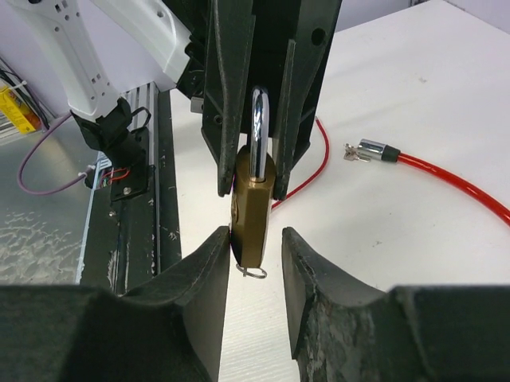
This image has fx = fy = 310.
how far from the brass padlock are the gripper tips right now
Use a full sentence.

From the fingertips, the distance to the brass padlock comes to 0.040 m.

